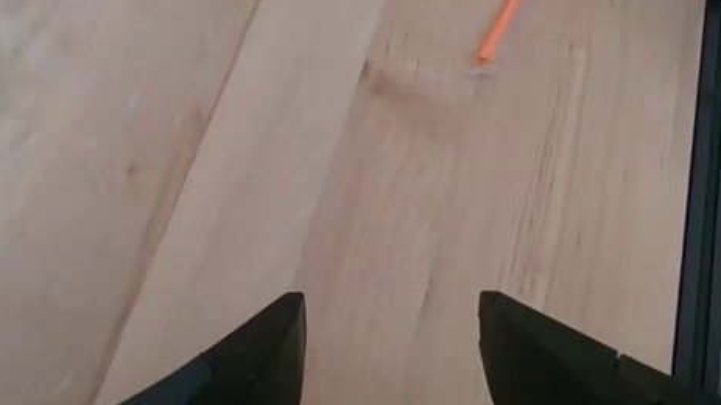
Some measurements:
### Work out how far the surface at (87, 167) is from the camera's viewpoint. [inches] Round it.
About 7 inches.

### the surface at (559, 380) vs the surface at (698, 234), which is further away
The surface at (698, 234).

### Depth to the surface at (499, 341), please. [inches] Round it.
About 4 inches.

### Which is closer to where the photo was taken from, the surface at (64, 53) or the surface at (559, 203)?
The surface at (64, 53).

### Is distance camera to the surface at (153, 281) smaller than 2.8 inches? Write 1 for yes and 0 for no.
0

